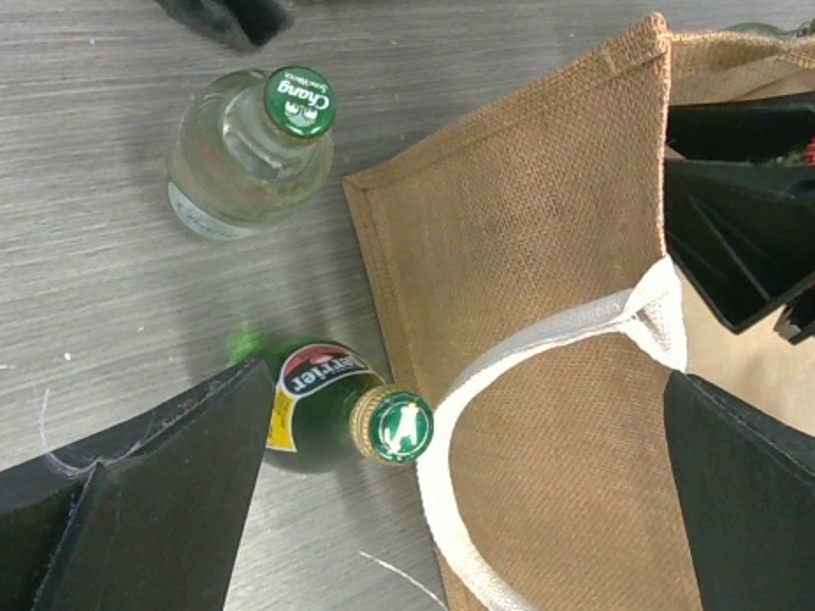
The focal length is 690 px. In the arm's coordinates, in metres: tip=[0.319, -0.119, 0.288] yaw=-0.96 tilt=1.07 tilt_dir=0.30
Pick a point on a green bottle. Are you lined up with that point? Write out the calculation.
Green bottle: at (338, 415)
Spot straight below the gripper: (227, 373)
Gap right in the image: about 0.015 m
Gap up in the image: about -0.015 m
Image right, in the arm's axes = (cos(yaw), sin(yaw)) = (cos(-0.96), sin(-0.96)) = (0.574, -0.819)
Image up, in the arm's axes = (-sin(yaw), cos(yaw)) = (0.819, 0.574)
Move = gap right * image right + gap up * image up = 0.015 * (0.574, -0.819) + (-0.015) * (0.819, 0.574) = (-0.004, -0.021) m
Goal = tip + move = (0.319, -0.119) + (-0.004, -0.021) = (0.315, -0.140) m
Distance to move = sqrt((-0.004)^2 + (-0.021)^2) = 0.021 m
Lined up (within 0.02 m)? 0.021 >= 0.02, so no
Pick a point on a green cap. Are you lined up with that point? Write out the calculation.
Green cap: at (297, 93)
Spot straight below the gripper: (227, 373)
Gap right in the image: about -0.011 m (as if seen from straight overhead; perspective puts the point's pixel right of the landing spot)
Gap up in the image: about 0.101 m
Image right, in the arm's axes = (cos(yaw), sin(yaw)) = (cos(-0.96), sin(-0.96)) = (0.574, -0.819)
Image up, in the arm's axes = (-sin(yaw), cos(yaw)) = (0.819, 0.574)
Move = gap right * image right + gap up * image up = -0.011 * (0.574, -0.819) + 0.101 * (0.819, 0.574) = (0.076, 0.067) m
Goal = tip + move = (0.319, -0.119) + (0.076, 0.067) = (0.395, -0.052) m
Distance to move = sqrt(0.076^2 + 0.067^2) = 0.101 m
Lined up (within 0.02 m)? 0.101 >= 0.02, so no
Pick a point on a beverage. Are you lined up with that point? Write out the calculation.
Beverage: at (252, 148)
Spot straight below the gripper: (227, 373)
Gap right in the image: about -0.022 m (as if seen from straight overhead; perspective puts the point's pixel right of the landing spot)
Gap up in the image: about 0.086 m
Image right, in the arm's axes = (cos(yaw), sin(yaw)) = (cos(-0.96), sin(-0.96)) = (0.574, -0.819)
Image up, in the arm's axes = (-sin(yaw), cos(yaw)) = (0.819, 0.574)
Move = gap right * image right + gap up * image up = -0.022 * (0.574, -0.819) + 0.086 * (0.819, 0.574) = (0.058, 0.067) m
Goal = tip + move = (0.319, -0.119) + (0.058, 0.067) = (0.377, -0.052) m
Distance to move = sqrt(0.058^2 + 0.067^2) = 0.089 m
Lined up (within 0.02 m)? 0.089 >= 0.02, so no
